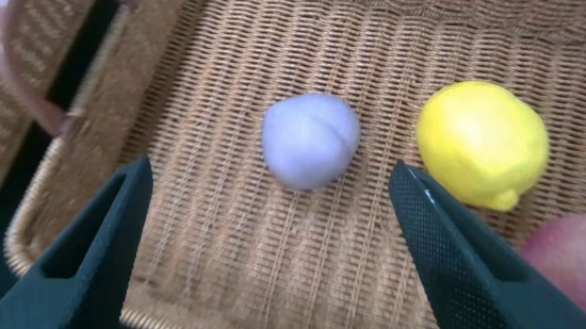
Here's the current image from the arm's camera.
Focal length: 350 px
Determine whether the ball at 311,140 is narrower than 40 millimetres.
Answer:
No.
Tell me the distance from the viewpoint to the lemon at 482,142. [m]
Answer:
Approx. 0.195 metres.
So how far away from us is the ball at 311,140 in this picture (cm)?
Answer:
Approx. 22.0 centimetres.
